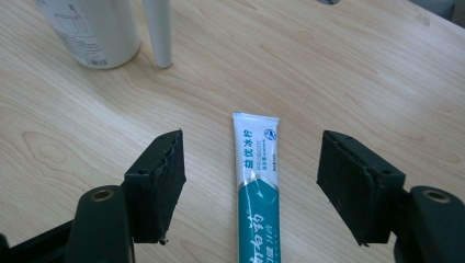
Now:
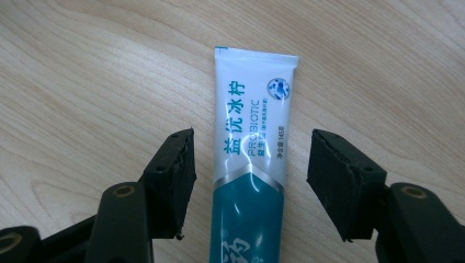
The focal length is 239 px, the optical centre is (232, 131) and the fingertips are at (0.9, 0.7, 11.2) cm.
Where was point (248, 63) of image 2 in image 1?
[252, 120]
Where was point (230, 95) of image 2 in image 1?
[244, 137]
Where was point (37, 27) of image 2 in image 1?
[122, 98]
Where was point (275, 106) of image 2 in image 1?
[269, 143]
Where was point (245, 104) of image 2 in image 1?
[253, 142]
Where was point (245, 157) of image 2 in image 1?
[255, 170]
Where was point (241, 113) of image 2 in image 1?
[252, 146]
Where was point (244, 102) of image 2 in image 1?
[252, 140]
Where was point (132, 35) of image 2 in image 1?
[180, 104]
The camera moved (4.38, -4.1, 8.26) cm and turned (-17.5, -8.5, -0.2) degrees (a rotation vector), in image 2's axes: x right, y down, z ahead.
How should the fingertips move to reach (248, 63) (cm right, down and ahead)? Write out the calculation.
Same point in image 1: (252, 120)
Lens distortion: small
Corrected for the turn = (252, 120) rotated by (17.5, 8.5, 0.2) degrees = (291, 42)
Shift in x = 291 − 248 = 43 px
Pixels from centre = 291 − 232 = 59 px
Depth = (focal length × move right − pixels from centre × move ahead) ÷ shift = (239 × 4.38 − 59 × 8.26) ÷ 43 = (1046.82 − 487.34) ÷ 43 = 559.48 ÷ 43 = 13.0 cm
Right of the camera = (x − centre x) × depth ÷ focal length = (248 − 232) × 13.0 ÷ 239 = 0.9 cm
Down from the camera = (y − centre y) × depth ÷ focal length = (63 − 131) × 13.0 ÷ 239 = -3.7 cm
Offset = (right, down, depth) − fingertips = (0.9, -3.7, 13.0) − (0.9, 0.7, 11.2) = (0.0, -4.4, 1.8) cm
Is that point where the fingertips would close? no
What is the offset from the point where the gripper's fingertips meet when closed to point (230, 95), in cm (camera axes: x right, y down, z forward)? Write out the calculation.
Same point in image 1: (244, 137)
Lens distortion: small
Corrected for the turn = (244, 137) rotated by (17.5, 8.5, 0.2) degrees = (282, 62)
Shift in x = 282 − 230 = 52 px
Pixels from centre = 282 − 232 = 50 px
Depth = (focal length × move right − pixels from centre × move ahead) ÷ shift = (239 × 4.38 − 50 × 8.26) ÷ 52 = (1046.82 − 413) ÷ 52 = 633.82 ÷ 52 = 12.2 cm
Right of the camera = (x − centre x) × depth ÷ focal length = (230 − 232) × 12.2 ÷ 239 = -0.1 cm
Down from the camera = (y − centre y) × depth ÷ focal length = (95 − 131) × 12.2 ÷ 239 = -1.8 cm
Offset = (right, down, depth) − fingertips = (-0.1, -1.8, 12.2) − (0.9, 0.7, 11.2) = (-1.0, -2.5, 1.0) cm
Is that point where the fingertips would close? no
